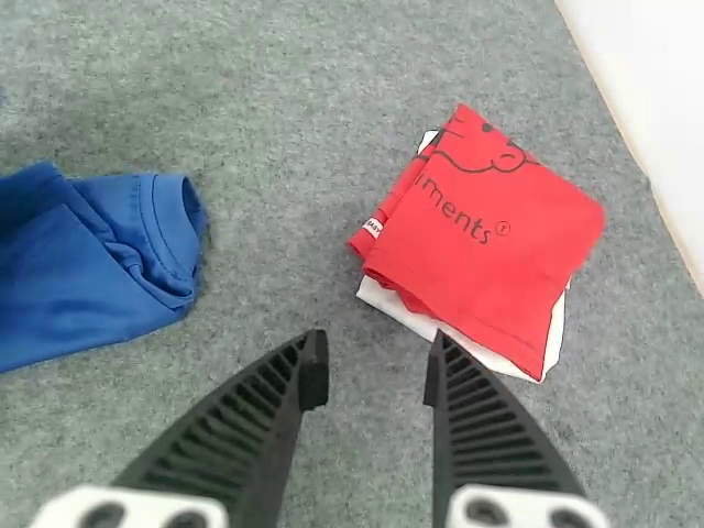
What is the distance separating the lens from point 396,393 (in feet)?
1.098

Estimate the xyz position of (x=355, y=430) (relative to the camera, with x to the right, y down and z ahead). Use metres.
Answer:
(-0.004, 0.106, 0.316)

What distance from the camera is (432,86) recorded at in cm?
45.2

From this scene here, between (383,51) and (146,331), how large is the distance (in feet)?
1.039

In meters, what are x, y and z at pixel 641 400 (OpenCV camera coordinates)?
(0.220, 0.107, 0.392)

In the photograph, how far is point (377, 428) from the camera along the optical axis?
0.321m

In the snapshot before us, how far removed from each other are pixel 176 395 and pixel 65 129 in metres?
0.196

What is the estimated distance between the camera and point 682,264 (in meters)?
0.463

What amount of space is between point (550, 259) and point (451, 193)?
0.089 metres

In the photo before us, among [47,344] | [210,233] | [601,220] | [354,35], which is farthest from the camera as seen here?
[354,35]

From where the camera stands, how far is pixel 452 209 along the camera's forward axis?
366 mm

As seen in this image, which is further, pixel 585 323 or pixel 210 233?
pixel 585 323

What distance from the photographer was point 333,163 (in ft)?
1.275

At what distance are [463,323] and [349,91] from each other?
22.1 cm

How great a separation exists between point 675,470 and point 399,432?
0.226 m

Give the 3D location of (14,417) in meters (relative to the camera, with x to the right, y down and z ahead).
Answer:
(-0.187, 0.082, 0.267)

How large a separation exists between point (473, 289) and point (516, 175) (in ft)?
0.340

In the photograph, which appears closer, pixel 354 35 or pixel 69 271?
pixel 69 271

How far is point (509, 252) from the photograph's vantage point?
370mm

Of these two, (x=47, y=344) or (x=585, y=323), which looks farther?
(x=585, y=323)

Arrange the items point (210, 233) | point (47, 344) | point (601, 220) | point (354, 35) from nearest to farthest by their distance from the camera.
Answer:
point (47, 344)
point (210, 233)
point (601, 220)
point (354, 35)

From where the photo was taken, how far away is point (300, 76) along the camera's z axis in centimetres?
41.1

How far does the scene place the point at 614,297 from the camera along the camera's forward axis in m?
0.423
